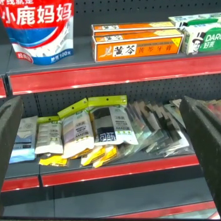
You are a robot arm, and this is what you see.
[request] Pixel (168, 115) is how far from the camera?
[reply] 0.912 m
[request] Pixel (133, 136) is how far from the camera?
[reply] 0.717 m
[request] The packets seen at (85, 133) is how far from the camera?
[reply] 0.721 m
[request] Pixel (157, 50) is how far from the camera?
[reply] 0.456 m
[request] Pixel (178, 194) is how far from the camera?
[reply] 1.095 m
[request] Pixel (97, 151) is how far from the camera?
[reply] 0.699 m
[request] How much farther off is pixel (84, 94) than pixel (26, 150)?
[reply] 0.173 m
[request] Between the packets seen at (85, 133) and pixel (84, 94), how far is it?
[reply] 0.210 m
